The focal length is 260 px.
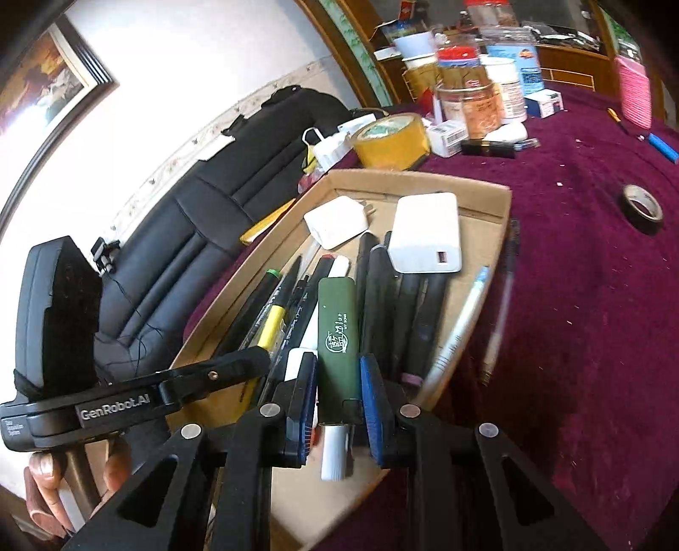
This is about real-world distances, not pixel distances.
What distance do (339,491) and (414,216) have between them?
0.625 feet

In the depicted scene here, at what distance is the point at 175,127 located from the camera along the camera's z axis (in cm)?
93.8

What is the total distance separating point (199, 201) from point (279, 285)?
95.2 cm

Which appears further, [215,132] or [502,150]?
[215,132]

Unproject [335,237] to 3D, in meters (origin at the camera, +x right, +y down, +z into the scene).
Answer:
(0.000, -0.052, 0.244)

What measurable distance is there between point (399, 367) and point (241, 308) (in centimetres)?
17.0

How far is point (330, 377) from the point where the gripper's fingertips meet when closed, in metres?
0.02

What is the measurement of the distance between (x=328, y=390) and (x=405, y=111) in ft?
4.42

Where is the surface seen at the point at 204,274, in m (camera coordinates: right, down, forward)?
(-0.549, -0.076, 0.991)

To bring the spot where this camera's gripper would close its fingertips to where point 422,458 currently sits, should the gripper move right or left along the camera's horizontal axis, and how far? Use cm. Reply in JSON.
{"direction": "right", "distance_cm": 2.2}

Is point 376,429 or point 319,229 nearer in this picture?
point 376,429

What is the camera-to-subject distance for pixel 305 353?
0.12 m

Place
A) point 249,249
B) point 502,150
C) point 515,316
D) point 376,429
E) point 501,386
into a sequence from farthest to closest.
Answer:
point 249,249
point 502,150
point 515,316
point 501,386
point 376,429

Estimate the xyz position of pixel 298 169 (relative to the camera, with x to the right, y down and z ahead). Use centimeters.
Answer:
(-17.8, -58.2, 113.0)

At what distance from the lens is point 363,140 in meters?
0.31

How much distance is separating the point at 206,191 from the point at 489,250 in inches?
43.78

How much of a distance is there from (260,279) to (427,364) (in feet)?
0.62

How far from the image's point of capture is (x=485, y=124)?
0.25m

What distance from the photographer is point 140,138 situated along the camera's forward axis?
2.772 ft

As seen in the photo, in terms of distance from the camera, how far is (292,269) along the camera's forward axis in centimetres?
25.8

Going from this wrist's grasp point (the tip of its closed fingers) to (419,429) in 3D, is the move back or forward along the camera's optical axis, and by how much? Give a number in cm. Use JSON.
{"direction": "back", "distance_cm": 6.0}

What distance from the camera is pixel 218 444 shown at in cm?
6.5

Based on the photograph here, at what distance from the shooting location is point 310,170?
106.0 cm

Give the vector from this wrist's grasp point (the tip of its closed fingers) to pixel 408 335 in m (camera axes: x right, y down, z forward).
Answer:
(0.044, -0.009, 0.028)

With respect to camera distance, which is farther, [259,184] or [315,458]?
[259,184]

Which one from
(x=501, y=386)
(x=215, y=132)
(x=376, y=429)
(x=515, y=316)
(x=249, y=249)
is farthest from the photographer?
(x=215, y=132)

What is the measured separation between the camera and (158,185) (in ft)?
3.21
